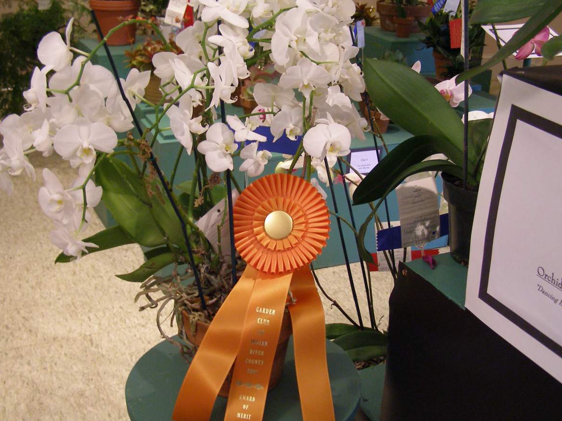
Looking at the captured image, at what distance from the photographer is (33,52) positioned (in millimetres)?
3494

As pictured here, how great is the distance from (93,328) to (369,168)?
1.13 metres

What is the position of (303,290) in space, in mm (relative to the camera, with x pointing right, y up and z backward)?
(30, -107, -805)

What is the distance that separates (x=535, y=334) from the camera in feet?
1.98

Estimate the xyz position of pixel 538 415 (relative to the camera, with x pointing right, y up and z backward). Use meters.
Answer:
(0.27, -0.22, -0.64)

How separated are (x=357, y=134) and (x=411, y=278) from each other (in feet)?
0.71

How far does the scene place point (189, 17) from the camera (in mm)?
2440

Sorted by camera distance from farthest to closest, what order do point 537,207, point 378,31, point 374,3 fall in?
1. point 374,3
2. point 378,31
3. point 537,207

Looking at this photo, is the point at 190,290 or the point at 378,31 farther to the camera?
the point at 378,31

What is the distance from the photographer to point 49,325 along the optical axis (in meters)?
2.20

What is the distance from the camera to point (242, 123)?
0.80 meters

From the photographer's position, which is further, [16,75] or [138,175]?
[16,75]

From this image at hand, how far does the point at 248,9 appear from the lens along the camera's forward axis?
0.73 m

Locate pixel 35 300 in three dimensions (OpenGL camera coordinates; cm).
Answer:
(-94, -35, -233)

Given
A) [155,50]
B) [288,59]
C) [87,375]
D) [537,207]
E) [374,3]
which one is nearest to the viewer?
[537,207]

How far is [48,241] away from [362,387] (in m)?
2.00

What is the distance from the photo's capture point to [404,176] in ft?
2.79

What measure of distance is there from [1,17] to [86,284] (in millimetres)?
2114

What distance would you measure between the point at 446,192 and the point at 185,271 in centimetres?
39

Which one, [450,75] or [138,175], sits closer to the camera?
[138,175]

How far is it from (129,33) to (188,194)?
235cm

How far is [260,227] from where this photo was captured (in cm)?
79

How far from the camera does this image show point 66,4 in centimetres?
384
